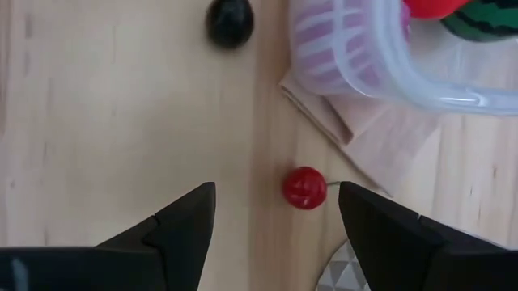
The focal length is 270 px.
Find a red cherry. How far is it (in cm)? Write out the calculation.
Pixel: (304, 186)
Endpoints: (282, 187), (326, 187)
Size in pixels = 326 − 282 = 44 px
Real size ≈ 2.3 cm
Distance = focal length × real size ÷ size in pixels = 270 × 2.3 ÷ 44 = 14.1 cm
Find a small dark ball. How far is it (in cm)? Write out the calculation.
Pixel: (229, 21)
Endpoints: (205, 24), (253, 24)
Size in pixels = 253 − 205 = 48 px
Real size ≈ 2.2 cm
Distance = focal length × real size ÷ size in pixels = 270 × 2.2 ÷ 48 = 12.4 cm
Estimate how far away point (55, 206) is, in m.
0.113
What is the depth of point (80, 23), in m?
0.110
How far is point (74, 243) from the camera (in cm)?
11.7
